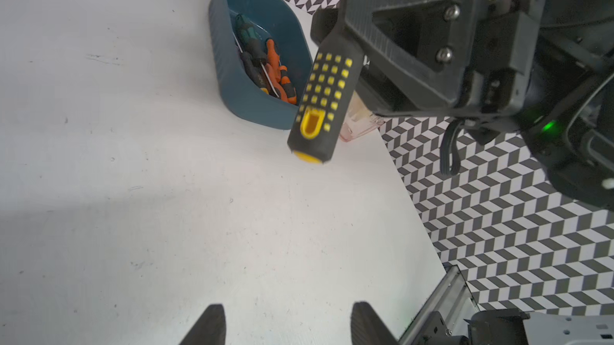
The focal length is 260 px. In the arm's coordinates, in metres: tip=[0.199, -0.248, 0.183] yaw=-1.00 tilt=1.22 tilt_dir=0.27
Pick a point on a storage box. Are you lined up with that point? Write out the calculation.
Storage box: at (223, 45)
Spot straight below the gripper: (134, 336)
Offset right in the picture ~ 0.006 m
Offset up in the picture ~ 0.298 m
Picture right, in the arm's axes = (cos(yaw), sin(yaw)) = (cos(-1.00), sin(-1.00)) = (0.540, -0.841)
Picture up, in the arm's axes = (-sin(yaw), cos(yaw)) = (0.841, 0.540)
Move = offset right * picture right + offset up * picture up = 0.006 * (0.540, -0.841) + 0.298 * (0.841, 0.540) = (0.254, 0.156) m
New position = tip + move = (0.199, -0.248) + (0.254, 0.156) = (0.453, -0.092) m
Distance to move = sqrt(0.254**2 + 0.156**2) = 0.298 m
Lined up (within 0.02 m)? 0.298 >= 0.02, so no
